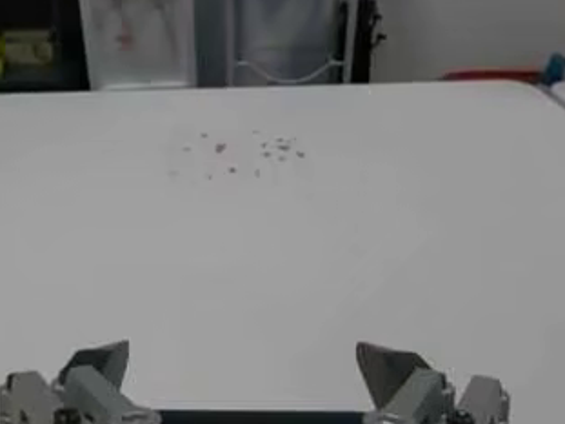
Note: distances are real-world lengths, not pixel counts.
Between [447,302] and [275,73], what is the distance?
5.759 feet

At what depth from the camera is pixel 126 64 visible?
5.229 ft

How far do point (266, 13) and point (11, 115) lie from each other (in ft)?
4.870

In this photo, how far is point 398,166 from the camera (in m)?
0.493

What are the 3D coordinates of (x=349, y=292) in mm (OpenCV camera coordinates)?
(38, 46, 352)

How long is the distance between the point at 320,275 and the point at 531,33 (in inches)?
78.39

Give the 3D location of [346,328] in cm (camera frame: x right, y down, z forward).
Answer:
(3.3, 6.3, 32.6)

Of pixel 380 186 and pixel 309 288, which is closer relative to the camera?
pixel 309 288

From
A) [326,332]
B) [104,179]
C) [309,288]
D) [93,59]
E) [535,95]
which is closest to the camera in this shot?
[326,332]

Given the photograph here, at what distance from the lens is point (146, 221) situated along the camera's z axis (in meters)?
0.410

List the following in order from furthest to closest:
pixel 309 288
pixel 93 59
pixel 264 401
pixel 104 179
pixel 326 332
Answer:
pixel 93 59 > pixel 104 179 > pixel 309 288 > pixel 326 332 > pixel 264 401

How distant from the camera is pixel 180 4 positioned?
5.024 feet

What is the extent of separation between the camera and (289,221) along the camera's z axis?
417 mm

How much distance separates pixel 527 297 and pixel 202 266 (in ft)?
0.624

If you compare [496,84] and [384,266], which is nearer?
[384,266]

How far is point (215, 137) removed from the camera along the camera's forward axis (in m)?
0.530

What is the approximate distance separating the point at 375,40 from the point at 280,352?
1752mm

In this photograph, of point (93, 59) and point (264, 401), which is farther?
point (93, 59)

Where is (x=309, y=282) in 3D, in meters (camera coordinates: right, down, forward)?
(0.015, 0.042, 0.359)

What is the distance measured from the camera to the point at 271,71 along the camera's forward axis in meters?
2.020

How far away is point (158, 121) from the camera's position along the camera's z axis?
0.560 m

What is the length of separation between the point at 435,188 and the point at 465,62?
177.8cm

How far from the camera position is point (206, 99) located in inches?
24.17
